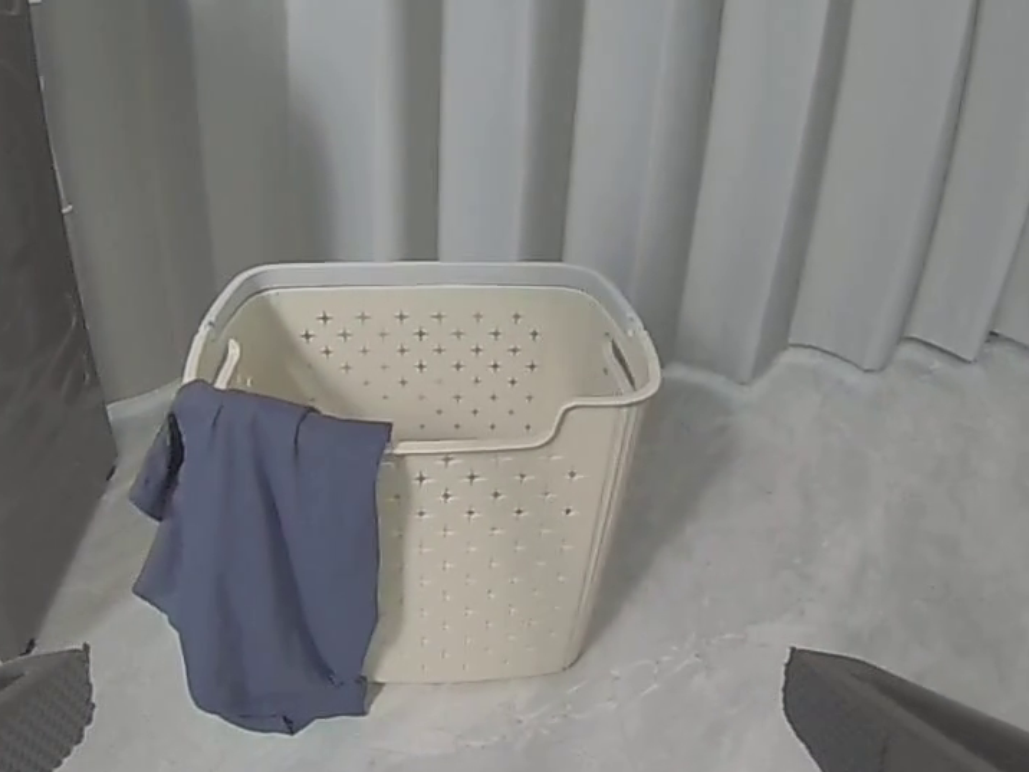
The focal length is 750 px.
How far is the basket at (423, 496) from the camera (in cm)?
75.5
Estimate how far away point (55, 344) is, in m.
0.823
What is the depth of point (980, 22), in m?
0.937
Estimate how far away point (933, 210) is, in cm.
107.1
